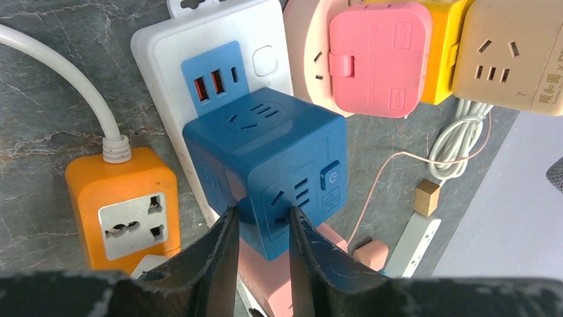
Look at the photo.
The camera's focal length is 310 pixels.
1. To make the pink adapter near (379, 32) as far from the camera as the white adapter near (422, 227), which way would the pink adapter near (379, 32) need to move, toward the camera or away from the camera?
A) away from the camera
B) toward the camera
A)
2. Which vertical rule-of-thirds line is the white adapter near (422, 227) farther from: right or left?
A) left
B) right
A)
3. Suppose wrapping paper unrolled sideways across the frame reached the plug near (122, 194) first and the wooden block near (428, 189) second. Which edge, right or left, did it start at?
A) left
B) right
A)
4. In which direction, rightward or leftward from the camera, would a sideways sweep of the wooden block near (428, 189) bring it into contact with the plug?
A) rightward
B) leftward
B)
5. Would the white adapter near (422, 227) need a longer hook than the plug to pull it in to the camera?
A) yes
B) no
A)
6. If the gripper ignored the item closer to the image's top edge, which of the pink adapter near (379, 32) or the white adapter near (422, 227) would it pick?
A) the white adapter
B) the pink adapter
A)
